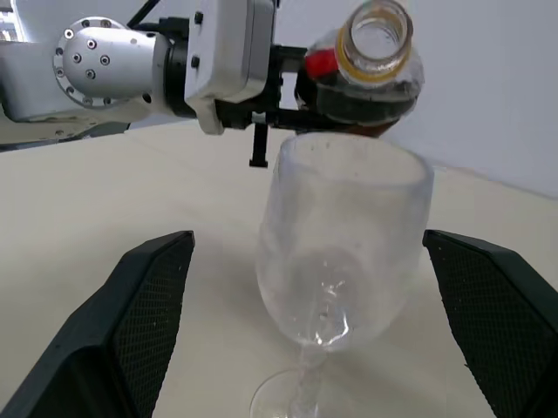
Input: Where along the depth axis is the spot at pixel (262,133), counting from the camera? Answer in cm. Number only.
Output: 23.7
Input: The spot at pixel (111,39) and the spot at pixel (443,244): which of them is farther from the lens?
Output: spot at pixel (111,39)
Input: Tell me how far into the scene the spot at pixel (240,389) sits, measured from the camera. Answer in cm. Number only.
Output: 23.2
